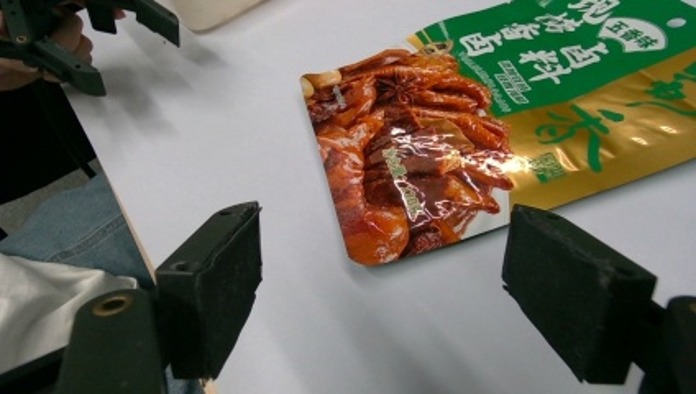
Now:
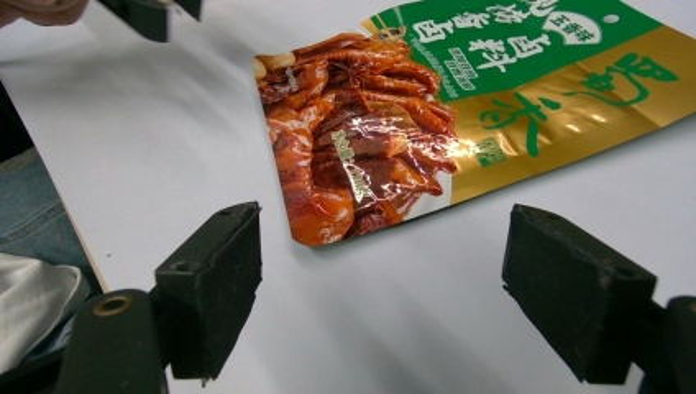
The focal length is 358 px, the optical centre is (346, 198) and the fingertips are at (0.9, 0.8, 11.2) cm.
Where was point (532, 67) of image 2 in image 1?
[589, 77]
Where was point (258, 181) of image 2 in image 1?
[311, 199]
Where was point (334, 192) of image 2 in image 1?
[387, 210]
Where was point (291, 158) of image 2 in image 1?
[342, 176]
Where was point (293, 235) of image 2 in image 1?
[348, 253]
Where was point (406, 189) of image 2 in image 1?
[461, 207]
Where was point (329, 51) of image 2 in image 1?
[375, 68]
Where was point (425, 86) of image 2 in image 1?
[476, 100]
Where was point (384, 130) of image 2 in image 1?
[436, 147]
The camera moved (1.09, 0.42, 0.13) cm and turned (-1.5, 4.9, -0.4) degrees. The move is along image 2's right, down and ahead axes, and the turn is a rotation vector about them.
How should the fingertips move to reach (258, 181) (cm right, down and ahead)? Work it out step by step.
Same point in image 1: (311, 199)
Lens distortion: small
With the camera's turn undone = (311, 199) rotated by (1.5, -4.9, 0.4) degrees = (280, 189)
Shift in x = 280 - 258 = 22 px
Pixels from centre = 280 - 346 = -66 px
Depth = (focal length * move right - pixels from centre * move ahead) / shift = (358 * 1.09 - (-66) * 0.13) / 22 = (390.22 - (-8.58)) / 22 = 398.8 / 22 = 18.1 cm
Right of the camera = (x - centre x) * depth / focal length = (258 - 346) * 18.1 / 358 = -4.4 cm
Down from the camera = (y - centre y) * depth / focal length = (181 - 198) * 18.1 / 358 = -0.9 cm
Offset = (right, down, depth) - fingertips = (-4.4, -0.9, 18.1) - (0.9, 0.8, 11.2) = (-5.3, -1.7, 6.9) cm
Would closing now pinch that exact spot? no
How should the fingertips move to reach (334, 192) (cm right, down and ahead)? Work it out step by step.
Same point in image 1: (387, 210)
Lens distortion: small
With the camera's turn undone = (387, 210) rotated by (1.5, -4.9, 0.4) degrees = (356, 201)
Shift in x = 356 - 334 = 22 px
Pixels from centre = 356 - 346 = 10 px
Depth = (focal length * move right - pixels from centre * move ahead) / shift = (358 * 1.09 - 10 * 0.13) / 22 = (390.22 - 1.3) / 22 = 388.92 / 22 = 17.7 cm
Right of the camera = (x - centre x) * depth / focal length = (334 - 346) * 17.7 / 358 = -0.6 cm
Down from the camera = (y - centre y) * depth / focal length = (192 - 198) * 17.7 / 358 = -0.3 cm
Offset = (right, down, depth) - fingertips = (-0.6, -0.3, 17.7) - (0.9, 0.8, 11.2) = (-1.5, -1.1, 6.5) cm
Would closing now pinch that exact spot? no
